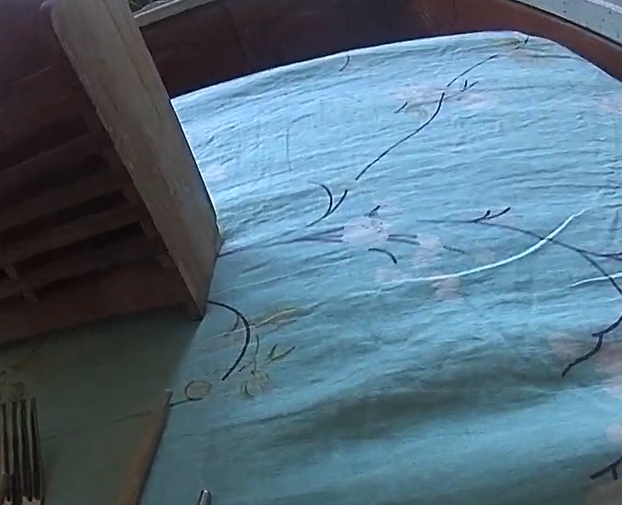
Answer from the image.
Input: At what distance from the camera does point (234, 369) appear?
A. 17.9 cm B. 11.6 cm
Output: A.
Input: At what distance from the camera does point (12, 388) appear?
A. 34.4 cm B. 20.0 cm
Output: B.
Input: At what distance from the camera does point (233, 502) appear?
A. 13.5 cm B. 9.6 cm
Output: A.
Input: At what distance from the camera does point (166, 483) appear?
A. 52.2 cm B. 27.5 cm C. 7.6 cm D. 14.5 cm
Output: D.
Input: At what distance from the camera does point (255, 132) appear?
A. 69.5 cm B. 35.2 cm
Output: B.
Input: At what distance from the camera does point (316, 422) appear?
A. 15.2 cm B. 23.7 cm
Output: A.
